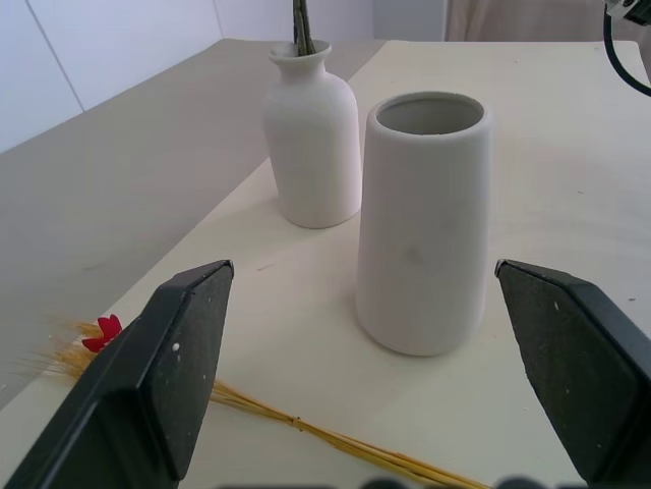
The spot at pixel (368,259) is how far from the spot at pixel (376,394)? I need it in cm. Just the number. 7.8
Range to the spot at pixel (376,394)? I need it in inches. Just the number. 9.0
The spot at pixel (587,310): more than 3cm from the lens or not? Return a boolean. True
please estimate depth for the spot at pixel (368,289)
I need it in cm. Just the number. 22.9
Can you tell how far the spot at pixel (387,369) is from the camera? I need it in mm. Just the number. 239
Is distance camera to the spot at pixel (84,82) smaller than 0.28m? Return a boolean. False
